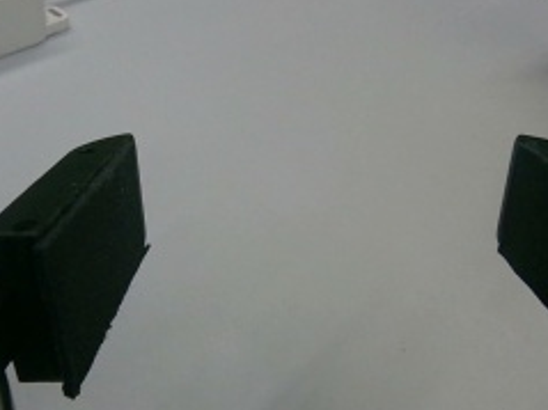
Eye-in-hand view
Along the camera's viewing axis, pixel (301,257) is 0.212 meters out.
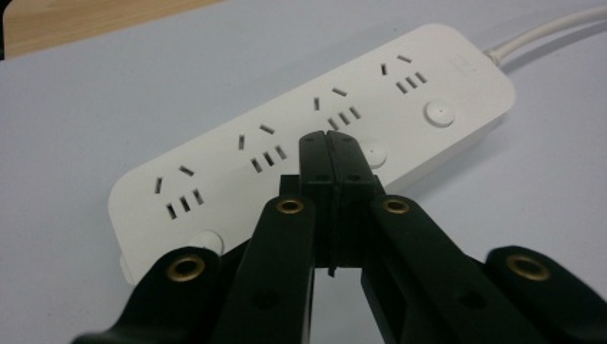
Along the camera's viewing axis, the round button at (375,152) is 0.142 meters out.
